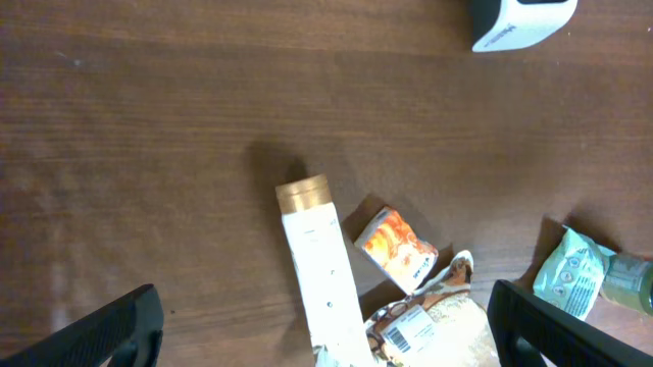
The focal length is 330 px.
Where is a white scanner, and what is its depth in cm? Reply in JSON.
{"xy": [515, 23], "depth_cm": 31.7}
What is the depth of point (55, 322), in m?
0.283
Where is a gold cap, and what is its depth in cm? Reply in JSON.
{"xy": [304, 194], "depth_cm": 28.2}
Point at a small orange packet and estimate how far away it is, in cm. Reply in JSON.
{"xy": [404, 255], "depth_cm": 32.5}
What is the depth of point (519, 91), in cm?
38.7
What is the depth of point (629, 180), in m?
0.430
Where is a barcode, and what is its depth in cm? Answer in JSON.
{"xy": [395, 336], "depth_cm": 32.0}
